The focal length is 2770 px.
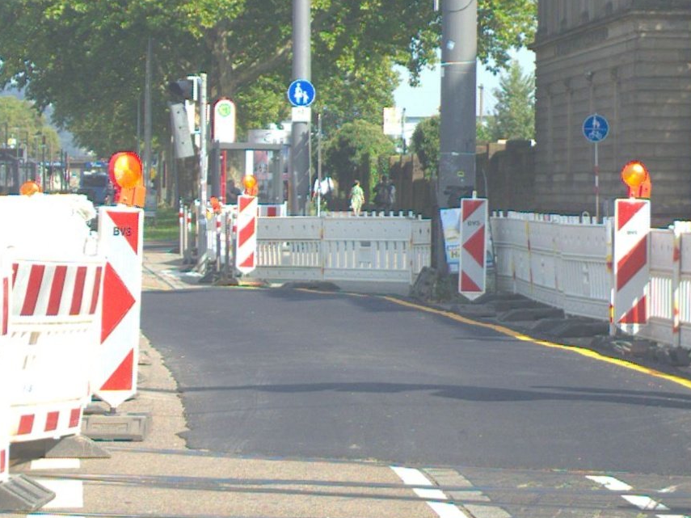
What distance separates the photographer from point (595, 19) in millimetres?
70980

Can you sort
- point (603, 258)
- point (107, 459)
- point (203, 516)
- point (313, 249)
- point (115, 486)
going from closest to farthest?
point (203, 516), point (115, 486), point (107, 459), point (603, 258), point (313, 249)

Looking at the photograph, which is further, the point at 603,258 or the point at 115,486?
the point at 603,258

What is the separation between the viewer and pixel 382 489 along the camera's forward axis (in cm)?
1288

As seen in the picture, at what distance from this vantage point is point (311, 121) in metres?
61.1

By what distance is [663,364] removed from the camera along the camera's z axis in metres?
19.3

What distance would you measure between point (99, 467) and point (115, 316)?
4.77ft

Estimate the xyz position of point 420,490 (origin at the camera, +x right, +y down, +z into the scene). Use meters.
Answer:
(0.35, 1.06, 12.81)

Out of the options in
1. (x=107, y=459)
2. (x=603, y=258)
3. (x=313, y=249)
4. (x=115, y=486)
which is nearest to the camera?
(x=115, y=486)

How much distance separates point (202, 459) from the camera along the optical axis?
1397 cm

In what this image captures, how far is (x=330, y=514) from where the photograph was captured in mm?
11909

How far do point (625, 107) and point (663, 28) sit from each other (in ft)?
6.55

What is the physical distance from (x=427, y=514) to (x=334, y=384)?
258 inches

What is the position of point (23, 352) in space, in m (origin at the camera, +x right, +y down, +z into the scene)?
(-1.40, 0.40, 12.05)

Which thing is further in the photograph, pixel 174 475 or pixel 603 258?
pixel 603 258

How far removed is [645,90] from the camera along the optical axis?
6607 cm

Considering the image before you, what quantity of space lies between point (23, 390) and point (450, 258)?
22559 mm

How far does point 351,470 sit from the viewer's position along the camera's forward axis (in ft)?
44.5

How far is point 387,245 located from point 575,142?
38.1m

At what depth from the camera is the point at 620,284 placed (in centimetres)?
2679

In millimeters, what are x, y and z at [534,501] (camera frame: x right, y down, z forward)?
(848, 1084, 12469)

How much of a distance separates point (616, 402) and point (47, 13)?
209 ft

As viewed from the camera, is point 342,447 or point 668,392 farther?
point 668,392
